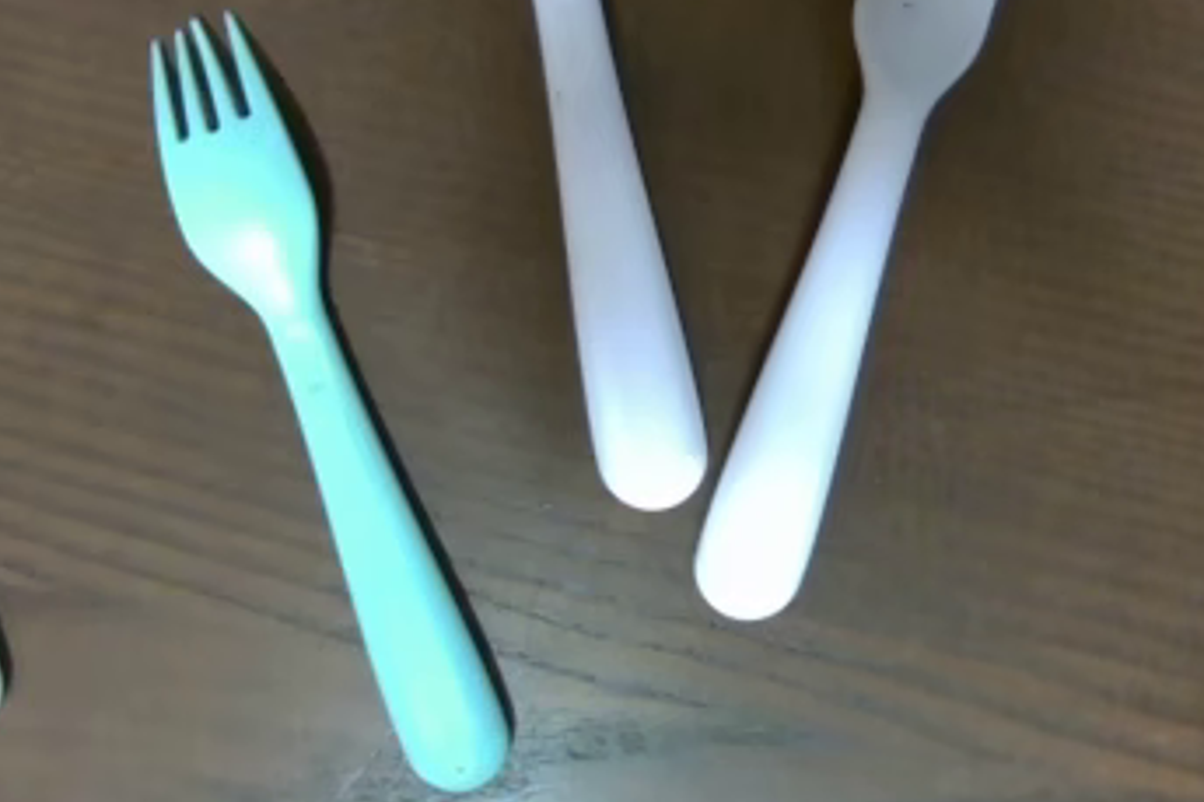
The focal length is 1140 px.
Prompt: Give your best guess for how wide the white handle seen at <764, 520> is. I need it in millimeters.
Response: 17 mm

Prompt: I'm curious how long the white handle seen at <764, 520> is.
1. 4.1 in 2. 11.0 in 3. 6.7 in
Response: 1

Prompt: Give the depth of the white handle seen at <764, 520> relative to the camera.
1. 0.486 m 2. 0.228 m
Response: 2

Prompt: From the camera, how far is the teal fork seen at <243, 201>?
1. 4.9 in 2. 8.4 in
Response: 2

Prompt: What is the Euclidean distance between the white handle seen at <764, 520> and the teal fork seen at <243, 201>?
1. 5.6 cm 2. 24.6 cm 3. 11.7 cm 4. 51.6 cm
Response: 3

